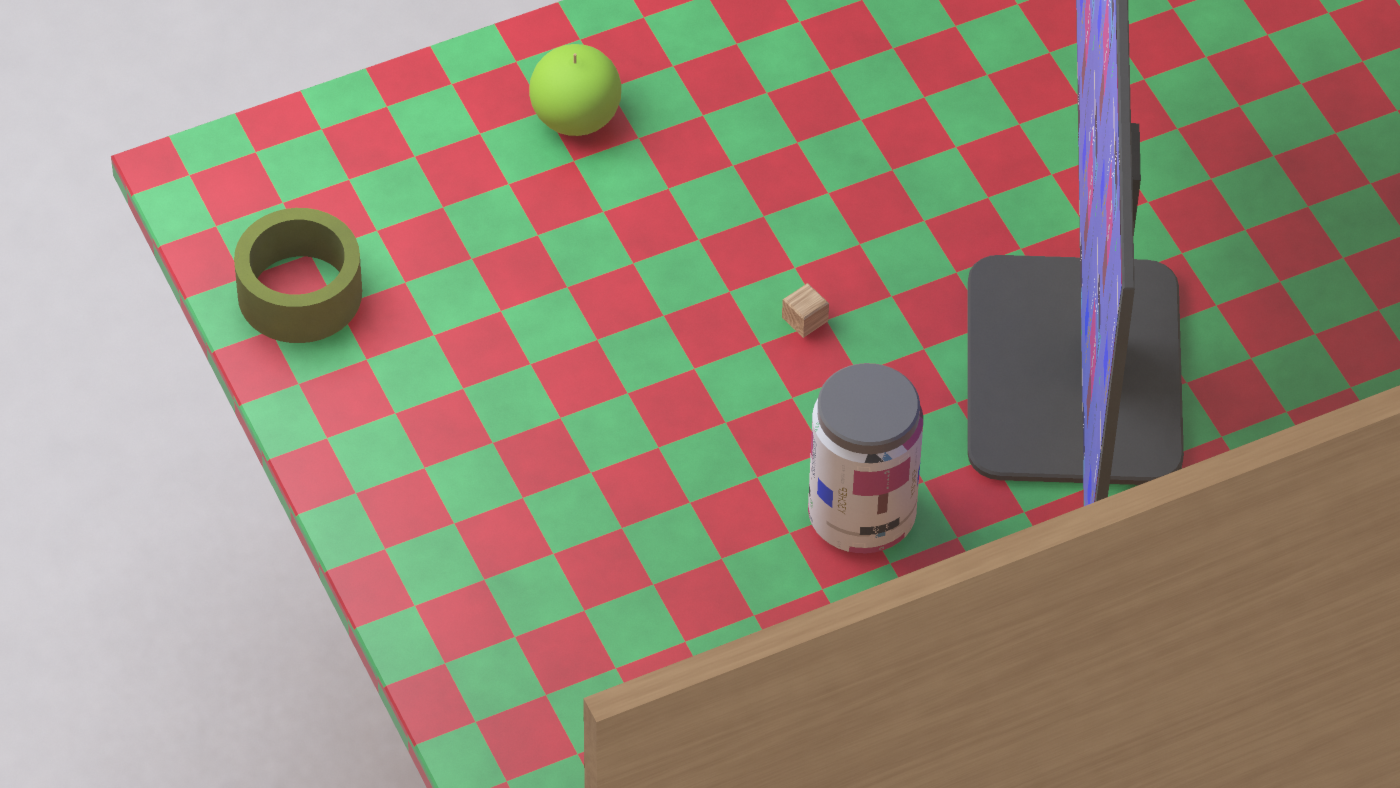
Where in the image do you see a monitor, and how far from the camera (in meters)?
(1081, 315), 4.018 meters

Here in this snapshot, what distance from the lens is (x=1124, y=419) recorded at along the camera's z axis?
412.2 centimetres

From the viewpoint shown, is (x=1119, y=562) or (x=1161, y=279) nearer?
(x=1119, y=562)

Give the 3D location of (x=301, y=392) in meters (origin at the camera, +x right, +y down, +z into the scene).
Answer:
(-0.316, -0.001, 4.140)

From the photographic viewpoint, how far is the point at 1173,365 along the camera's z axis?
13.628 ft

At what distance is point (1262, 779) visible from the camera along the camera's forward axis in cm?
378.2

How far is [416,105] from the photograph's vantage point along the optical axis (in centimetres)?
431.7

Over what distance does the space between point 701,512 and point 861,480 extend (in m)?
0.16

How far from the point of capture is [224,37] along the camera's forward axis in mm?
5145

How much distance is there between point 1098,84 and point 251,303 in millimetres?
717

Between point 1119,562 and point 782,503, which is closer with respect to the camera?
point 1119,562

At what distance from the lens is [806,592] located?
403.2 centimetres

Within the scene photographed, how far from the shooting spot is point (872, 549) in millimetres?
4044

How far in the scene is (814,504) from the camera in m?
4.04

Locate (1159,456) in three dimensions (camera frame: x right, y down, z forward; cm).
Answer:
(36.1, 4.9, 410.1)

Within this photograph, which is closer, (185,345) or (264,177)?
(264,177)

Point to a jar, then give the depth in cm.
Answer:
[865, 458], 395.0 cm

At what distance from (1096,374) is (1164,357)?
346 mm

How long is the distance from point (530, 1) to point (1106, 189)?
58.75 inches
